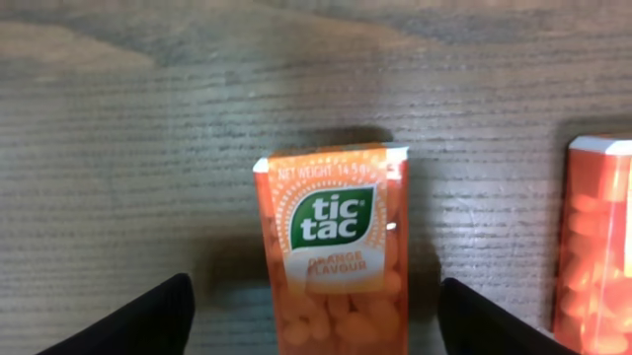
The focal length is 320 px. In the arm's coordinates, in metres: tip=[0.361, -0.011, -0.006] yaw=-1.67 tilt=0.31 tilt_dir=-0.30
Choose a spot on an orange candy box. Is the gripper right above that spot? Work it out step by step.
Orange candy box: pixel (337, 247)
Spot straight below the gripper: (309, 296)
Offset right in the picture ≈ 0.007 m
Offset up in the picture ≈ 0.022 m
Picture right, in the arm's axes = (cos(yaw), sin(yaw)) = (cos(-1.67), sin(-1.67)) = (-0.099, -0.995)
Picture up, in the arm's axes = (-sin(yaw), cos(yaw)) = (0.995, -0.099)
Move = offset right × picture right + offset up × picture up = 0.007 × (-0.099, -0.995) + 0.022 × (0.995, -0.099) = (0.021, -0.009) m
New position = tip + move = (0.361, -0.011) + (0.021, -0.009) = (0.382, -0.020) m
Distance to move = √(0.021² + (-0.009)²) = 0.023 m
Lined up (within 0.02 m)? 0.023 ≥ 0.02, so no
